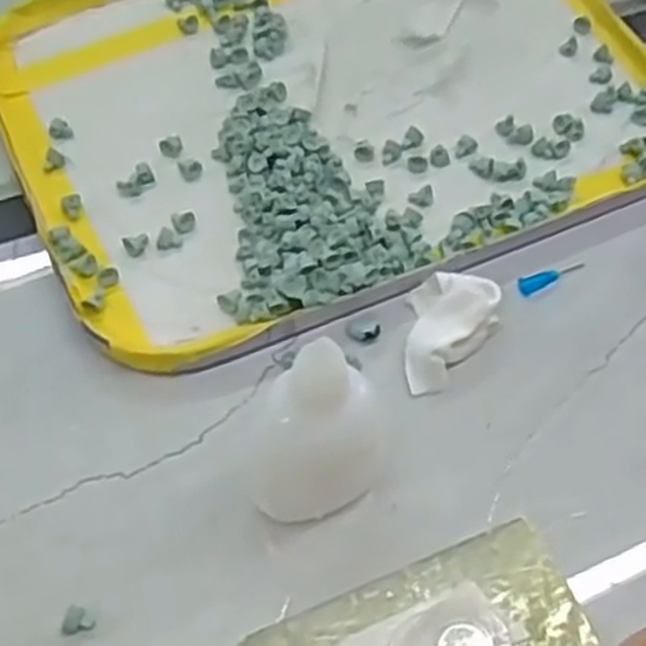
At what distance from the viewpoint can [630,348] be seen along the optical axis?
34.5cm

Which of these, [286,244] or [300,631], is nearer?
[300,631]

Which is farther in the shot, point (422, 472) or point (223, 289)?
point (223, 289)

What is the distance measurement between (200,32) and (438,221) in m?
0.147

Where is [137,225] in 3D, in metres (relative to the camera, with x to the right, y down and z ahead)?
(-0.073, -0.039, 0.365)

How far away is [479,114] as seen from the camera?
398 millimetres

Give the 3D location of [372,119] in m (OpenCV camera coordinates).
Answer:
(0.022, -0.088, 0.393)

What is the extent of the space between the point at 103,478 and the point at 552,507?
0.503 ft

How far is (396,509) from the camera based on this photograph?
1.005ft

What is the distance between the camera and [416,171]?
382 mm

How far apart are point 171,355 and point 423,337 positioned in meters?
0.091

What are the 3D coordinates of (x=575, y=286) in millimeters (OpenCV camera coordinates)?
(101, -14, 359)

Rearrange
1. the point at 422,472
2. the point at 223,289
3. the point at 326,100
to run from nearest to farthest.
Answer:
the point at 422,472 < the point at 223,289 < the point at 326,100

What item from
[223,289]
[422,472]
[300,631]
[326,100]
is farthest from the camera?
[326,100]

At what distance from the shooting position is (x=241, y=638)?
0.284 metres

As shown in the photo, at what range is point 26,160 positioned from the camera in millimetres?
377

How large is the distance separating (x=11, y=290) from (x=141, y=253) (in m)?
0.050

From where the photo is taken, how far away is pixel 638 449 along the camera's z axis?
0.320m

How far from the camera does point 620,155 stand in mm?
387

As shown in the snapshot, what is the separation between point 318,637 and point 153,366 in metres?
0.110

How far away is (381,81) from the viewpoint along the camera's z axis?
1.329 feet

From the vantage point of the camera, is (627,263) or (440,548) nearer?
(440,548)

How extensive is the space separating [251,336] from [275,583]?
0.088 meters
